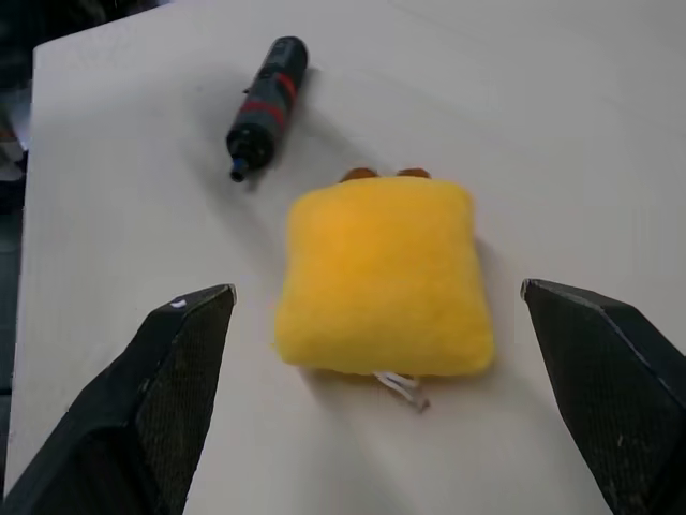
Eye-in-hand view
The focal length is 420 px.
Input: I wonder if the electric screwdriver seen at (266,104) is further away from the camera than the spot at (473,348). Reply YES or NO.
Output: YES.
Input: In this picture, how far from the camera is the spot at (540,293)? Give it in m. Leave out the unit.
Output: 0.095
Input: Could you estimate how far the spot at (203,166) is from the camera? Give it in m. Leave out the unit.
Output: 0.305
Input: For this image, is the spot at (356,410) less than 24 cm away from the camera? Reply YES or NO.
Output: YES.
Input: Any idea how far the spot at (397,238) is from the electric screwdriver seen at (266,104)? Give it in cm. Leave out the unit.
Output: 18.4
